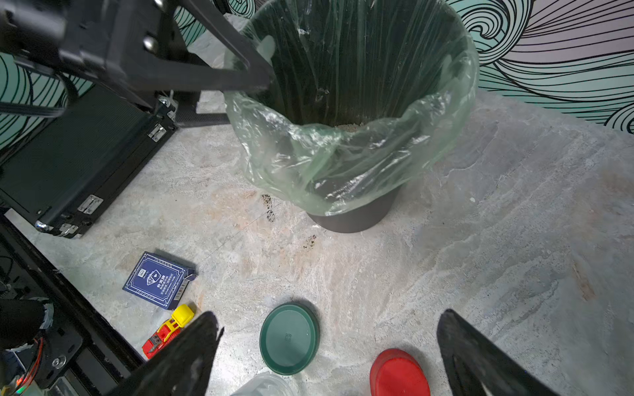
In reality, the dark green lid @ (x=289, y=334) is 83 millimetres wide.
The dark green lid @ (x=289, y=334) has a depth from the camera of 310 millimetres.
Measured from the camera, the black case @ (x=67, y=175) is 406 millimetres away.
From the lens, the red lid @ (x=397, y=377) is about 274 millimetres away.
